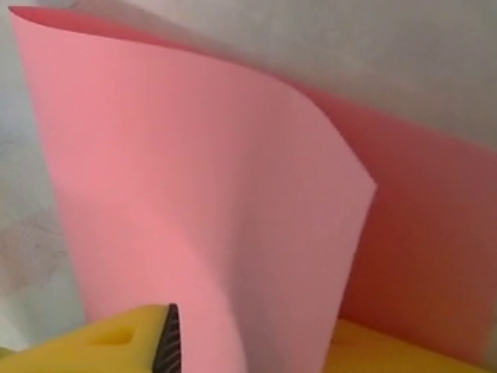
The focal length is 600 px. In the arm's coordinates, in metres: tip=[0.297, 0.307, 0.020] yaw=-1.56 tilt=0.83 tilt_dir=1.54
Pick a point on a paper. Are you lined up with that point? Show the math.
Paper: at (212, 189)
Going straight down, the gripper lands at: (243, 318)
Gap right in the image ≈ -0.009 m
Gap up in the image ≈ 0.019 m
Image right, in the arm's axes = (cos(yaw), sin(yaw)) = (cos(-1.56), sin(-1.56)) = (0.011, -1.000)
Image up, in the arm's axes = (-sin(yaw), cos(yaw)) = (1.000, 0.011)
Move = gap right × image right + gap up × image up = -0.009 × (0.011, -1.000) + 0.019 × (1.000, 0.011) = (0.019, 0.009) m
Target = tip + move = (0.297, 0.307) + (0.019, 0.009) = (0.316, 0.316) m
Length of the move = √(0.019² + 0.009²) = 0.021 m
Lined up (within 0.02 m)? 0.021 ≥ 0.02, so no
